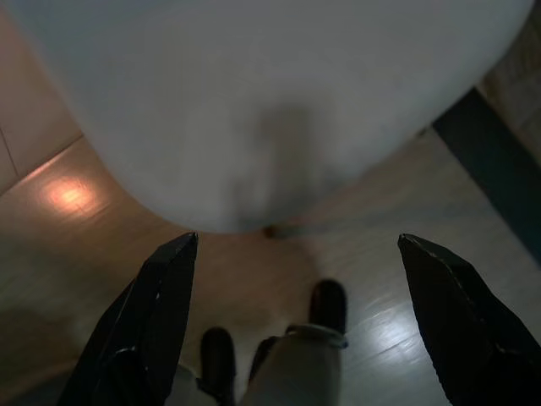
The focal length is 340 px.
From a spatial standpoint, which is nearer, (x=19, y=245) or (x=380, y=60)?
(x=380, y=60)

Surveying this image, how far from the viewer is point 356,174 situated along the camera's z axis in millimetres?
313

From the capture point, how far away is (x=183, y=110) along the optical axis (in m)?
0.337

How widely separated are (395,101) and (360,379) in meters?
0.584

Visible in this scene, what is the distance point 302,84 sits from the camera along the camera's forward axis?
31.9cm

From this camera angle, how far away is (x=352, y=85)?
0.308 m

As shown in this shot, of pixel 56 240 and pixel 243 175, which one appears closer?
pixel 243 175

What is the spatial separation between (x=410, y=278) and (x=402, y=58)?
25.4cm

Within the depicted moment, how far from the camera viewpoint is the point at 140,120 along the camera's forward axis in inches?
13.38

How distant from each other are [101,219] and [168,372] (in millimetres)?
894

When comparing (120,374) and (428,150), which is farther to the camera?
(428,150)

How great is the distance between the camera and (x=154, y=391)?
7.4 cm

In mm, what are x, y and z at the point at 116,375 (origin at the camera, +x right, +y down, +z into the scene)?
(-30, 34, 66)

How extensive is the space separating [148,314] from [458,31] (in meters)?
0.333

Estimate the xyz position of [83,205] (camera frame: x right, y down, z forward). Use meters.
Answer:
(-0.491, 0.016, 0.893)

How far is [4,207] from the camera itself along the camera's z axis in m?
0.942

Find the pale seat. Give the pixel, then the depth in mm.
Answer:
[270,102], 322 mm

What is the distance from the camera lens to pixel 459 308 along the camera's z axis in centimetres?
7.8
